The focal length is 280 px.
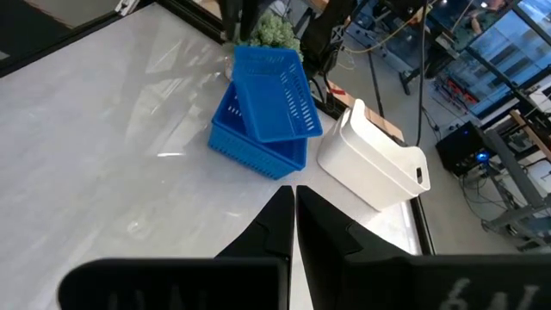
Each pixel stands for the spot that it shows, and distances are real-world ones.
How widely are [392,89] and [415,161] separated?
3375 millimetres

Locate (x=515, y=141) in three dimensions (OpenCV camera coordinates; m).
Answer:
(2.739, -0.132, 3.152)

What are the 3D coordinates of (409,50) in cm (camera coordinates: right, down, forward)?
(190.3, -145.0, 392.8)

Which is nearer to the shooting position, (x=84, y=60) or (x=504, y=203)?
(x=84, y=60)

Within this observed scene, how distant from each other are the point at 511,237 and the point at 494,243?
47.5 centimetres

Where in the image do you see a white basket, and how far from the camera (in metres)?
(374,164), 0.488 metres

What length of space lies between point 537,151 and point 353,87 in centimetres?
220.2

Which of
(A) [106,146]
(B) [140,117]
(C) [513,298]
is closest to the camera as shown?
(C) [513,298]

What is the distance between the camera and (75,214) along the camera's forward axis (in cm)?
28.0

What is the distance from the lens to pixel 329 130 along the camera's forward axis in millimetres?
591

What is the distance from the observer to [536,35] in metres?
3.405

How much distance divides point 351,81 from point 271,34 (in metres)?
2.807

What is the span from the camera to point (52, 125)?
321 mm

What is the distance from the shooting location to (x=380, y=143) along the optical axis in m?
0.608

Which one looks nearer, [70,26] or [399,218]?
[70,26]

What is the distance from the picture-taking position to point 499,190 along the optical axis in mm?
3034

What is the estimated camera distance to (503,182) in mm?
3111

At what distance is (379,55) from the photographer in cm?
415.0
